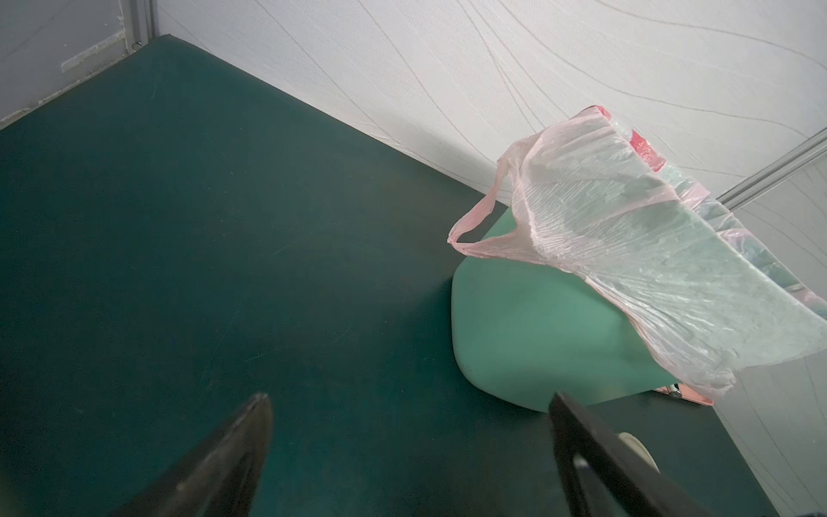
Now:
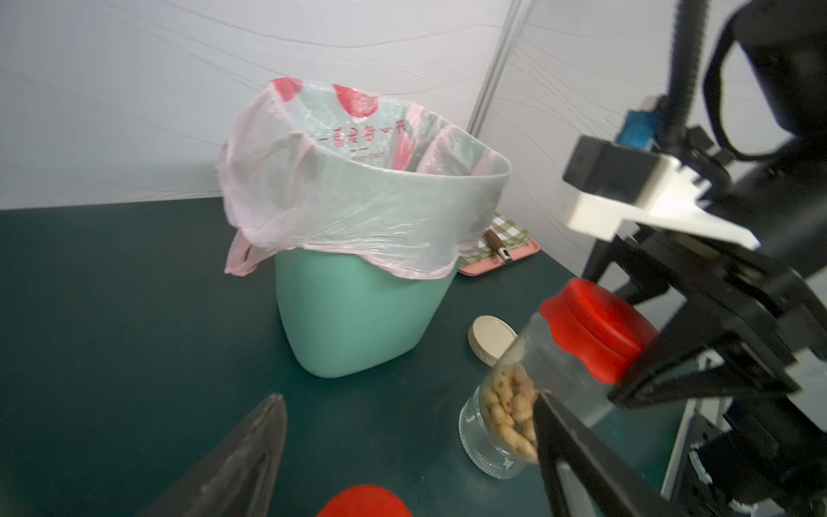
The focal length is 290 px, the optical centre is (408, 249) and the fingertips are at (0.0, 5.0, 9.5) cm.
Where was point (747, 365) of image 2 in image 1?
out of view
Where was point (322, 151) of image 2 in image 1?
[688, 212]
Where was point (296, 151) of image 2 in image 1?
[643, 194]
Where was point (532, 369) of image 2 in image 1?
out of view
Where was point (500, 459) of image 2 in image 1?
out of view
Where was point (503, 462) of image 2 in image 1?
out of view
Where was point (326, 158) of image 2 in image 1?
[688, 220]
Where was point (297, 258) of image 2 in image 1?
[544, 276]
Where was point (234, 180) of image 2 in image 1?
[527, 179]
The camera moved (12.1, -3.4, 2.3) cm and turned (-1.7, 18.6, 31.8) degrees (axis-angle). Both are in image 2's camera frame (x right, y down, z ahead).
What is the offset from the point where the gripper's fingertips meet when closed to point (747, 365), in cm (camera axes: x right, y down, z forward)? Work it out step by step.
Same point in image 1: out of view, so can't triangulate
Depth ≈ 14.1 cm
Right of the camera ≈ 16.5 cm
Down from the camera ≈ 5.3 cm
From the fingertips = (right, down, depth) - fingertips = (16.5, 5.3, 14.1) - (0.0, 5.0, 9.5) = (16.5, 0.3, 4.6) cm
Is that point where the fingertips would close? no
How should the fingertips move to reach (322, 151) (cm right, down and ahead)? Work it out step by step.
Same point in image 1: (688, 212)
Lens distortion: small
Without the rotation = (688, 212) rotated by (1.7, -18.6, -31.8) degrees = (502, 117)
Shift in x = 502 - 322 = 180 px
Pixels from centre = 502 - 408 = 94 px
Depth = (focal length * move right - pixels from centre * move ahead) / shift = (290 * 12.1 - 94 * 2.3) / 180 = (3509 - 216.2) / 180 = 3292.8 / 180 = 18.3 cm
Right of the camera ≈ -5.4 cm
Down from the camera ≈ -5.8 cm
From the fingertips = (right, down, depth) - fingertips = (-5.4, -5.8, 18.3) - (0.0, 5.0, 9.5) = (-5.4, -10.8, 8.8) cm
Is that point where the fingertips would close? no
